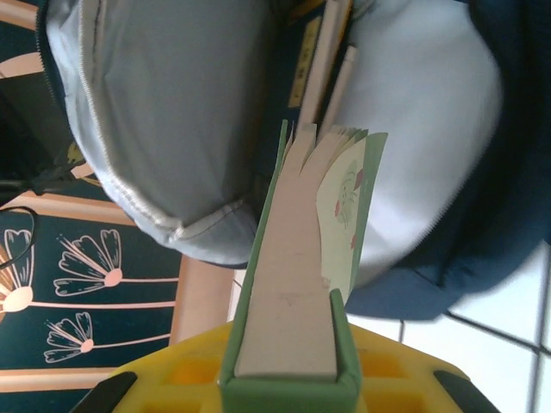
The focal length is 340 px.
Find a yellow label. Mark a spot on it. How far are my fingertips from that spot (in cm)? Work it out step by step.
Where the fingertips would meet: at (282, 335), depth ≈ 9.3 cm
Yellow label: at (312, 27), depth ≈ 35.9 cm
Forward = object depth - fingertip depth = 35.9 - 9.3 = 26.6 cm
Right of the fingertips ≈ 3.8 cm
Down from the fingertips ≈ -22.8 cm
Total distance = √(forward² + right² + down²) = √(26.6² + 3.8² + (-22.8)²) = 35.2 cm
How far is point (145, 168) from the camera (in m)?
0.230
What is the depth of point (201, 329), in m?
0.765
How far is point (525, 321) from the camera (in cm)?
18.8
